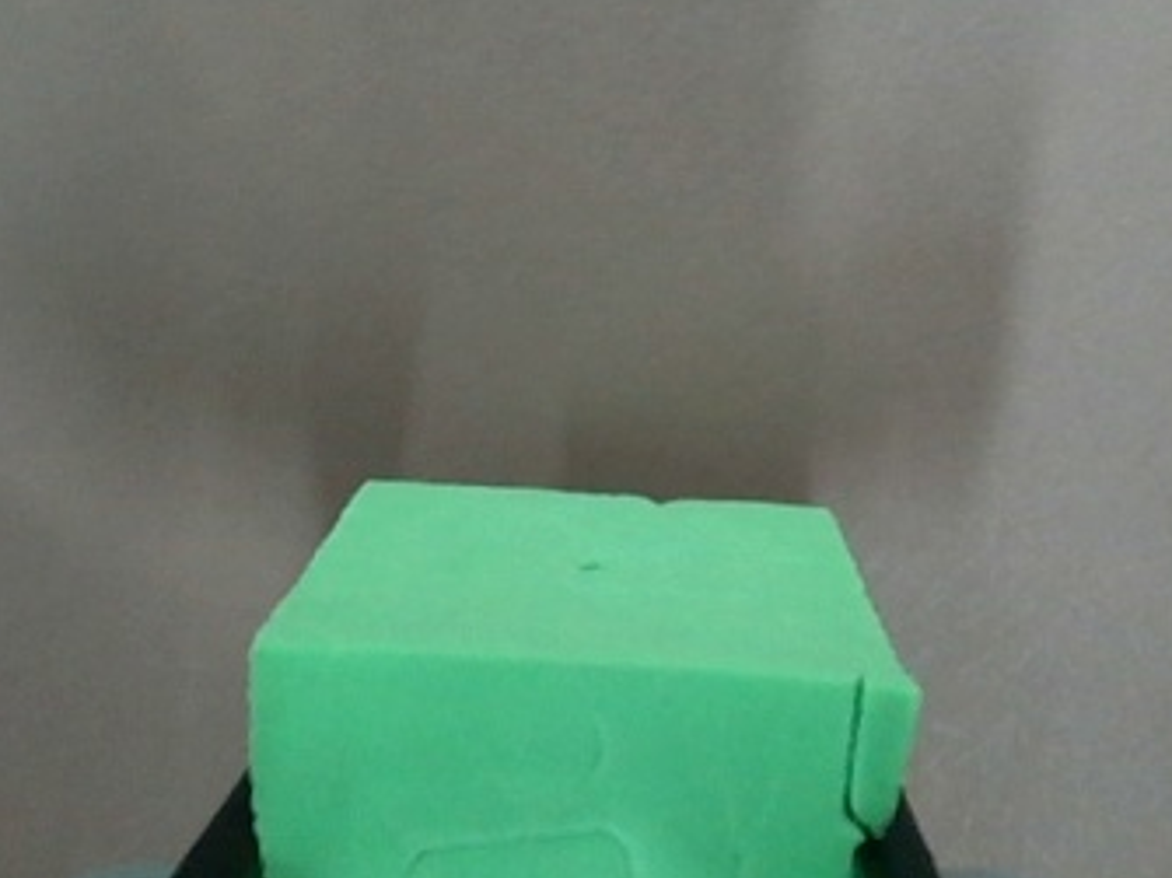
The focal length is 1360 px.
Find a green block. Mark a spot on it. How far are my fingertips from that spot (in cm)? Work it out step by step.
Where the fingertips would meet: at (576, 846), depth ≈ 16.4 cm
Green block: at (586, 739), depth ≈ 12.1 cm
Forward = object depth - fingertip depth = 12.1 - 16.4 = -4.3 cm
Right of the fingertips ≈ 0.4 cm
Down from the fingertips ≈ -2.6 cm
Total distance = sqrt(forward^2 + right^2 + down^2) = sqrt((-4.3)^2 + 0.4^2 + (-2.6)^2) = 5.0 cm
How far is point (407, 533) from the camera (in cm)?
15.2
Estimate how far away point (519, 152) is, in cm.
19.0
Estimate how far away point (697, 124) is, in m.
0.188
